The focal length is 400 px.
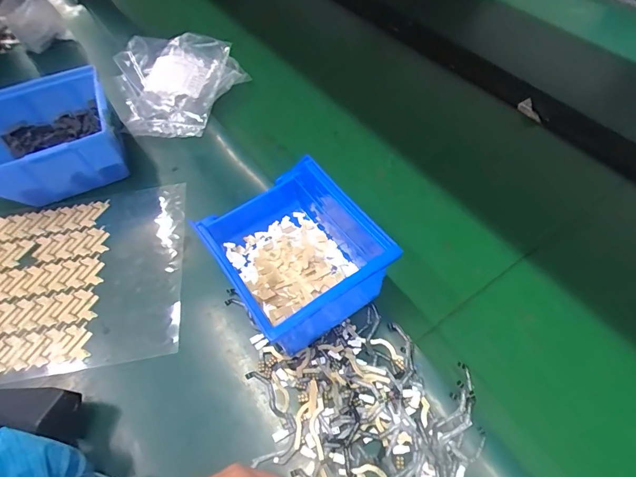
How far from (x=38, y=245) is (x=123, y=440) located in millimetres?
211

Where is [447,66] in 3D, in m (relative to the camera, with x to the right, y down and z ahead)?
(0.172, -0.229, 0.524)

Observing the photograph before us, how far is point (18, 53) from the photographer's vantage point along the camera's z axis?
58.5 centimetres

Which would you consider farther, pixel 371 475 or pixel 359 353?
pixel 359 353

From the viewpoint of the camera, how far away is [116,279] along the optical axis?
1.162ft

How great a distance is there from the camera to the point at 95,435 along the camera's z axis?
291mm

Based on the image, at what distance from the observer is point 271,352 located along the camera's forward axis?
0.999 feet

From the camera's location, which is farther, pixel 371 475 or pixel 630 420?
pixel 630 420

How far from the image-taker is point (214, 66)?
0.480m

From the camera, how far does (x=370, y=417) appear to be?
0.894 feet

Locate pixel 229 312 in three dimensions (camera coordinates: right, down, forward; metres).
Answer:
(-0.073, 0.062, 0.327)

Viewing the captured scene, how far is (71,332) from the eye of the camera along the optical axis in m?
0.328

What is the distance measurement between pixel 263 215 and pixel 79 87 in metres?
0.271

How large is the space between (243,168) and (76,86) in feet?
0.689

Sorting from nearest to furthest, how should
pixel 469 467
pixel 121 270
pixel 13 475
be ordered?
pixel 13 475 → pixel 469 467 → pixel 121 270

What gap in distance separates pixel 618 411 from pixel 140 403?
1.159 feet

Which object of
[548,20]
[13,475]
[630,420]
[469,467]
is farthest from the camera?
[548,20]

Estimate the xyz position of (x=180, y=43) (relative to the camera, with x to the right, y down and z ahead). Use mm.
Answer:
(-171, -242, 490)

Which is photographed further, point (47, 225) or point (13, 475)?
point (47, 225)

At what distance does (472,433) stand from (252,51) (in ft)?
1.737

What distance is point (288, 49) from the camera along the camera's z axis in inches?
29.62

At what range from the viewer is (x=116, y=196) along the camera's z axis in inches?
16.13

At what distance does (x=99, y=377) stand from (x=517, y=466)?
30.7 centimetres
